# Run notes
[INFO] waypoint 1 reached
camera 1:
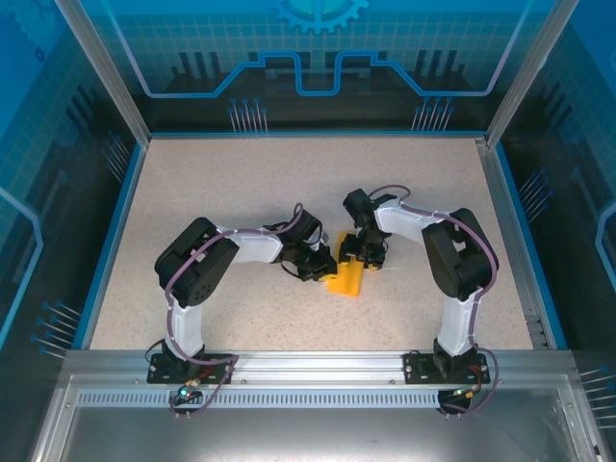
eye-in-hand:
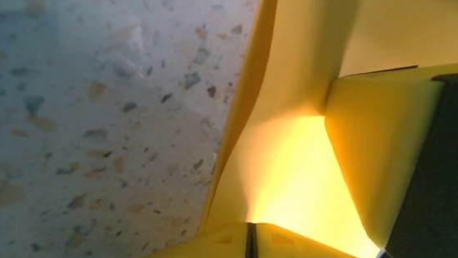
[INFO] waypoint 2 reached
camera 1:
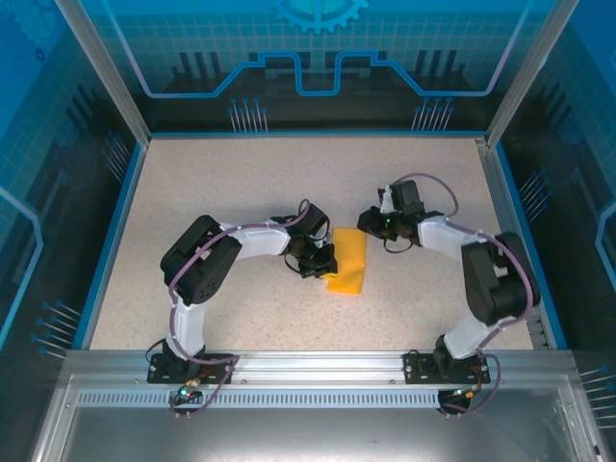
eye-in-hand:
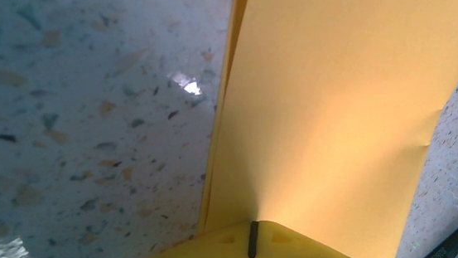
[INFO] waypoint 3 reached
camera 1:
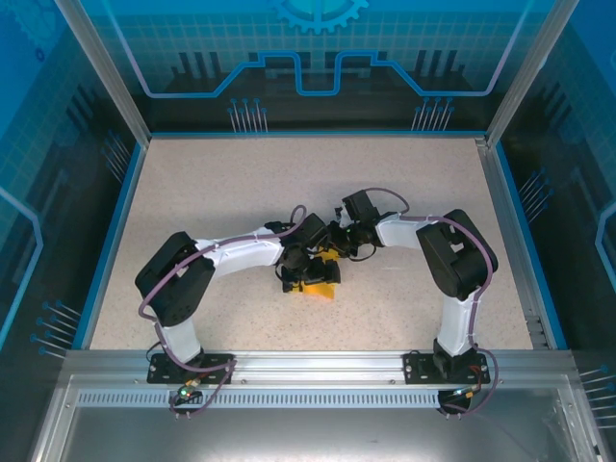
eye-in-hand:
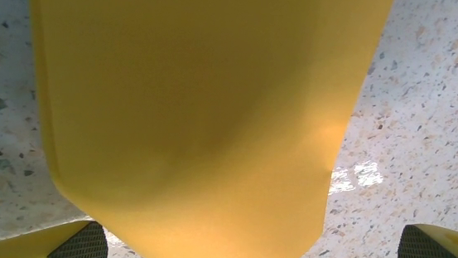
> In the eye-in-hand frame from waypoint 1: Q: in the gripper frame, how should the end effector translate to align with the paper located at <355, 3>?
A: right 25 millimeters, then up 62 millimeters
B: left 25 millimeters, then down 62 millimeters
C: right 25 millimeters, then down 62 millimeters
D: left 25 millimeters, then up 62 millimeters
A: right 25 millimeters, then up 62 millimeters
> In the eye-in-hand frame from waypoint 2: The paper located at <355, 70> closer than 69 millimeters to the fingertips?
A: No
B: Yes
B: Yes
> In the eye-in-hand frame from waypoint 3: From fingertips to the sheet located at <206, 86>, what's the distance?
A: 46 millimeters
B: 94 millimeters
A: 46 millimeters
